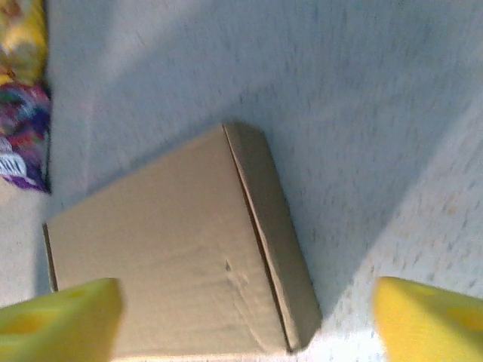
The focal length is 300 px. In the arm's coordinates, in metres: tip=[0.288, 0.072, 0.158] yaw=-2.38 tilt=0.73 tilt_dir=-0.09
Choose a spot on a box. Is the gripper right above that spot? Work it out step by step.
Box: pixel (193, 231)
Spot straight below the gripper: (346, 242)
Error right in the picture ≈ -0.100 m
Error up in the picture ≈ 0.008 m
Picture right, in the arm's axes = (cos(yaw), sin(yaw)) = (cos(-2.38), sin(-2.38)) = (-0.724, -0.690)
Picture up, in the arm's axes = (-sin(yaw), cos(yaw)) = (0.690, -0.724)
Move = error right * picture right + error up * picture up = -0.100 * (-0.724, -0.690) + 0.008 * (0.690, -0.724) = (0.078, 0.063) m
New position = tip + move = (0.288, 0.072) + (0.078, 0.063) = (0.366, 0.135) m
Length of the move = sqrt(0.078^2 + 0.063^2) = 0.100 m
Lined up (within 0.02 m)? 0.100 >= 0.02, so no
